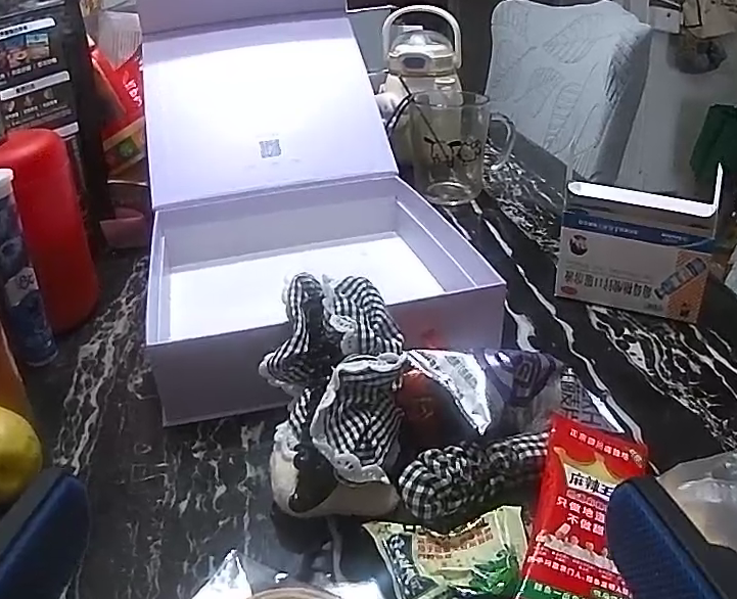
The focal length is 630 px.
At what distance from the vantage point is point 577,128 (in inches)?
31.81

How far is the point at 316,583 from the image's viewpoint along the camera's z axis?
26.6 centimetres

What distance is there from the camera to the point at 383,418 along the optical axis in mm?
297

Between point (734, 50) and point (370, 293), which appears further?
point (734, 50)

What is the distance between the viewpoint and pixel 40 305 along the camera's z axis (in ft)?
1.341

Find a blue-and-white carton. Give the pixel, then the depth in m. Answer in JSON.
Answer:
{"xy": [637, 257], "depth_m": 0.434}

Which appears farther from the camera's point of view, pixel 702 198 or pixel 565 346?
pixel 702 198

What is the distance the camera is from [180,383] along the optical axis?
35.3 centimetres

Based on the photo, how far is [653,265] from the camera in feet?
1.411

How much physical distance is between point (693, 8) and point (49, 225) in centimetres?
217.6

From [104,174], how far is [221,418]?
31.3 centimetres

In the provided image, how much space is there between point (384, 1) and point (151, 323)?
12.857 feet

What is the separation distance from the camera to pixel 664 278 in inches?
16.96

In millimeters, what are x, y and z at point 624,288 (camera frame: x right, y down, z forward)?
(194, -8, 449)

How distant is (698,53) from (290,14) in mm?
1934

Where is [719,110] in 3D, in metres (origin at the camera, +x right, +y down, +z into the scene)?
(1.249, -0.660, 1.907)

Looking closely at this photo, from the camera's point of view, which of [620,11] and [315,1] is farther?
[620,11]

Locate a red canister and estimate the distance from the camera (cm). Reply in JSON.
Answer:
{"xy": [54, 226], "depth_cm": 42.7}

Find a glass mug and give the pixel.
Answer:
(453, 149)

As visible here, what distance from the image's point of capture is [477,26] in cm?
359.6
